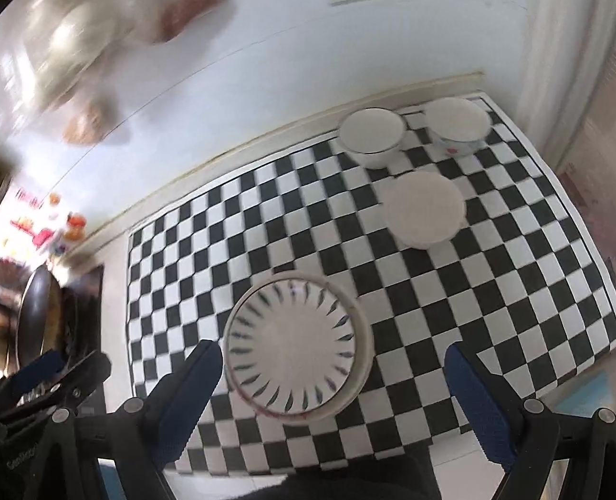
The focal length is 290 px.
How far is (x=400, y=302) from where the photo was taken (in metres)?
0.364

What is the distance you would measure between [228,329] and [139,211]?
0.379 metres

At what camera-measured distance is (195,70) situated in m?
0.350

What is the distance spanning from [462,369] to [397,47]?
474 millimetres

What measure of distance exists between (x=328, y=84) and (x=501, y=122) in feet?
1.049

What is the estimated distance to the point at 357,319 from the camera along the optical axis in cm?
33.5

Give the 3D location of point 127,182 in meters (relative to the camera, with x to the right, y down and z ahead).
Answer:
(-0.363, -0.137, 0.500)

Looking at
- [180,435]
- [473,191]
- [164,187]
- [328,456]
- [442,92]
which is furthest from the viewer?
[164,187]

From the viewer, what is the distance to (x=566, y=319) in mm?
277

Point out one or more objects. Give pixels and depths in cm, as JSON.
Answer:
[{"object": "plain white bowl", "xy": [424, 216], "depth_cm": 36.0}, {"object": "dark-rimmed bowl", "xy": [372, 133], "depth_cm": 44.6}, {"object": "flowered bowl", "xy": [458, 124], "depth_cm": 38.4}]

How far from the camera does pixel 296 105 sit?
0.458 metres

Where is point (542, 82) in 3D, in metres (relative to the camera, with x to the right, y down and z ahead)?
(0.389, -0.295, 0.319)

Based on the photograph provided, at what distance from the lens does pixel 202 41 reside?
0.311m

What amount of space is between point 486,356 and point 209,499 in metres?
1.304

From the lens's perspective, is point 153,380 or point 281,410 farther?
point 153,380

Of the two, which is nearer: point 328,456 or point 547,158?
point 328,456

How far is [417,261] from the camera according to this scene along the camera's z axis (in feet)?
1.235

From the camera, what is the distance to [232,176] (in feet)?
1.768
